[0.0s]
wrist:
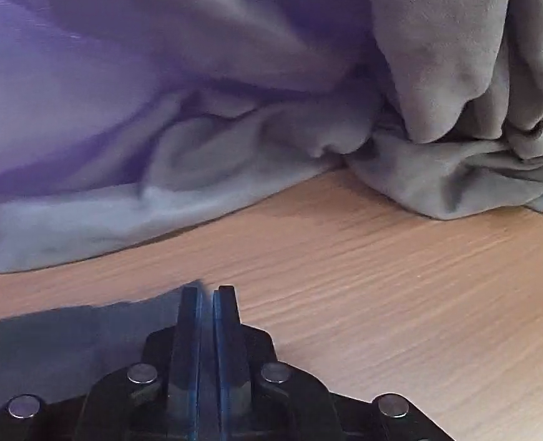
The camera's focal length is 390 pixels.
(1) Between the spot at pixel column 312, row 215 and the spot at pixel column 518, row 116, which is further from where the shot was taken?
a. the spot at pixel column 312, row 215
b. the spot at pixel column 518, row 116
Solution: a.
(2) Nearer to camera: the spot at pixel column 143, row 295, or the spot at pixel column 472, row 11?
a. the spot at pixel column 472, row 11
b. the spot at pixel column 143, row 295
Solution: a.
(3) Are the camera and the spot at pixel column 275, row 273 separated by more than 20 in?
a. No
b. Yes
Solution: a.
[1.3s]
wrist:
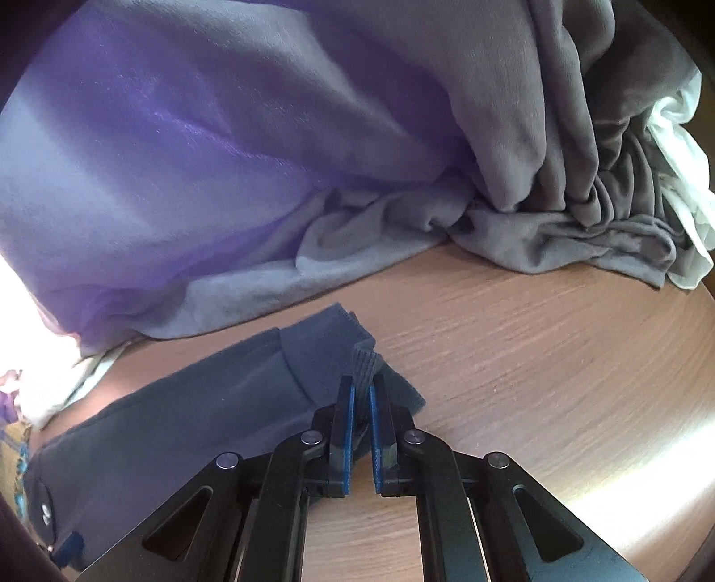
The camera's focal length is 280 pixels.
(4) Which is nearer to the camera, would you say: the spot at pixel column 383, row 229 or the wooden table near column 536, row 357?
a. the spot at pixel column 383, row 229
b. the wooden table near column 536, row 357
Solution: b.
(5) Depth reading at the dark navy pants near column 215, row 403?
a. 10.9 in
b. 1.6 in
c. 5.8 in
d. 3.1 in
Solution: c.
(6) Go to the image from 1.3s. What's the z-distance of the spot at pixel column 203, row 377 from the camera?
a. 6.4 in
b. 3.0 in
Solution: a.
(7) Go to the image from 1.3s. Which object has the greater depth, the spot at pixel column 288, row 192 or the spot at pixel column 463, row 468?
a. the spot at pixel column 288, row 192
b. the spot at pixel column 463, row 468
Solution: a.
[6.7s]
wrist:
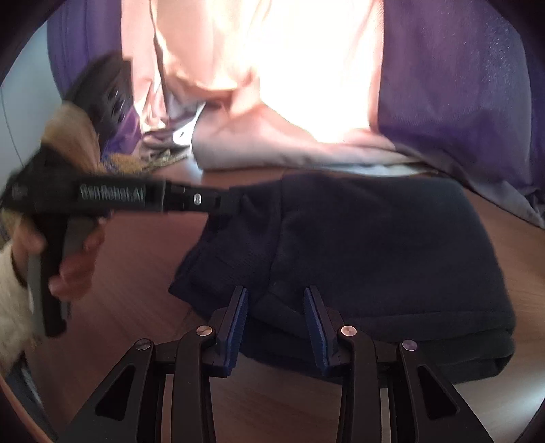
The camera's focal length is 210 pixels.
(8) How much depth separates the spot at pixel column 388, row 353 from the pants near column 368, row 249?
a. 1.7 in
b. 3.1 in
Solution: b.
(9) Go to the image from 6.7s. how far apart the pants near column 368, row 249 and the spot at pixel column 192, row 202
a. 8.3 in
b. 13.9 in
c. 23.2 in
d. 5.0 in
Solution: d.
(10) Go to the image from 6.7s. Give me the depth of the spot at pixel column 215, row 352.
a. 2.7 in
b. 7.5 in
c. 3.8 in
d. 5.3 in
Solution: a.
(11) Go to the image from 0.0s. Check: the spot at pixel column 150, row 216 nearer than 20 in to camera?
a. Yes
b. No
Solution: a.
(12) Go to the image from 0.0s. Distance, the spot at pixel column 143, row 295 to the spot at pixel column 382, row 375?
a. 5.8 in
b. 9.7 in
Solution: a.
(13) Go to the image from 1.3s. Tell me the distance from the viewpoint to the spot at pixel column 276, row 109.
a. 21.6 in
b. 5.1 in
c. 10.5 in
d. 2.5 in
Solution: b.
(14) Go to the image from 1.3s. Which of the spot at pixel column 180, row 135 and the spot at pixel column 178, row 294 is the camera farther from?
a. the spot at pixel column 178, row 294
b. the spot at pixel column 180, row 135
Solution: a.
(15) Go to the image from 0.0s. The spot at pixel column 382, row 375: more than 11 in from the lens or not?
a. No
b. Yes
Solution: a.
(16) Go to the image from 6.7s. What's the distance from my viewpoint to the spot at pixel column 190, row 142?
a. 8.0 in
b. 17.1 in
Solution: b.
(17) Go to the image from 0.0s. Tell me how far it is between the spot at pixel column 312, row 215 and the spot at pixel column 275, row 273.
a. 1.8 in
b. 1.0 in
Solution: a.
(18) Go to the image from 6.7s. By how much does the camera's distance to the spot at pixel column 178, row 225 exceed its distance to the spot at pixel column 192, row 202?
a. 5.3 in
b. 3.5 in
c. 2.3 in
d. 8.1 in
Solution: a.
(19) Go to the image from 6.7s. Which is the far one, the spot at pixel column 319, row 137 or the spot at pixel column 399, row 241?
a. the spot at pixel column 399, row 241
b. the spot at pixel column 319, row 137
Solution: b.
